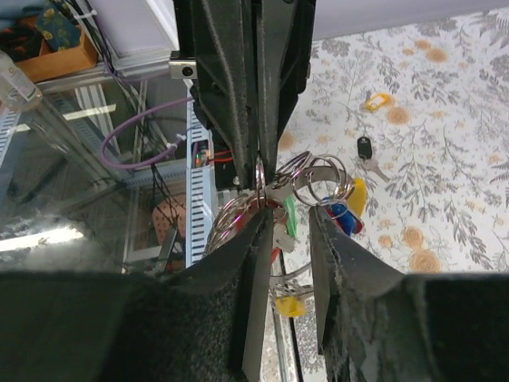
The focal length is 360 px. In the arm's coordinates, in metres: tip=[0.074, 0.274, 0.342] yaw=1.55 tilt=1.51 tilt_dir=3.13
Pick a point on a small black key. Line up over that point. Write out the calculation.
Small black key: at (364, 142)
Going straight down, the gripper lands at: (321, 352)
Error right in the image ≈ 0.084 m
Error up in the image ≈ 0.305 m
Image right, in the arm's axes = (cos(yaw), sin(yaw)) = (cos(1.55), sin(1.55)) = (0.021, 1.000)
Image up, in the arm's axes = (-sin(yaw), cos(yaw)) = (-1.000, 0.021)
Move = error right × image right + error up × image up = 0.084 × (0.021, 1.000) + 0.305 × (-1.000, 0.021) = (-0.303, 0.090) m
Target = tip + move = (0.074, 0.274) + (-0.303, 0.090) = (-0.229, 0.364) m
Distance to move = √((-0.303)² + 0.090²) = 0.316 m
Lined up before moving (within 0.02 m)? 0.316 ≥ 0.02, so no
